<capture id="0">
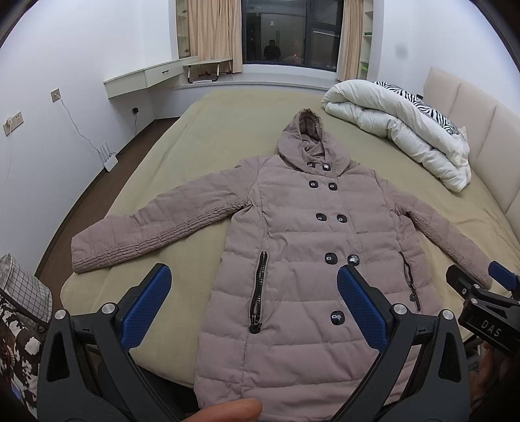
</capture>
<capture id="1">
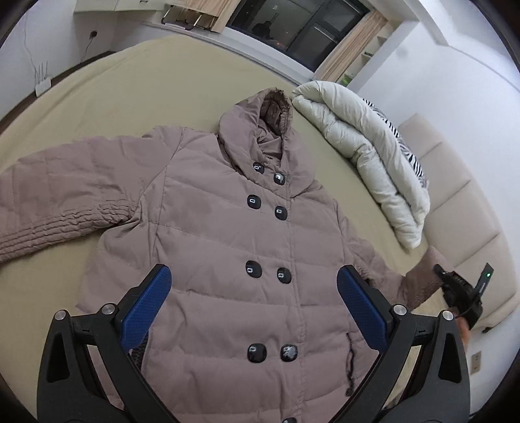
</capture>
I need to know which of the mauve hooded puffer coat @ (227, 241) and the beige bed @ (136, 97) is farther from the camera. beige bed
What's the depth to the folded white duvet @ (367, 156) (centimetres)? 74.3
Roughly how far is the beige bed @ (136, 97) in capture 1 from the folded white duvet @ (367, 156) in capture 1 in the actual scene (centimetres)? 85.5
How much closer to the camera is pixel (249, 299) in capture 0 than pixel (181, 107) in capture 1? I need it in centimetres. 9.1
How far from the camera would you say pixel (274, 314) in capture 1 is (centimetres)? 20.3
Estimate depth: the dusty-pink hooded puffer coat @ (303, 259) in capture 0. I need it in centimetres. 35.2
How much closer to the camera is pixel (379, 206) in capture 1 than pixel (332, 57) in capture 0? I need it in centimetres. 163.7
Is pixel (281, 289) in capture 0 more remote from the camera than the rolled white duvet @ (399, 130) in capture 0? no
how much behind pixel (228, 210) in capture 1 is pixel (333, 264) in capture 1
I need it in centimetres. 4.4
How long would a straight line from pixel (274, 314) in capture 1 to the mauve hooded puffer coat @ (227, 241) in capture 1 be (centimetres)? 10.1
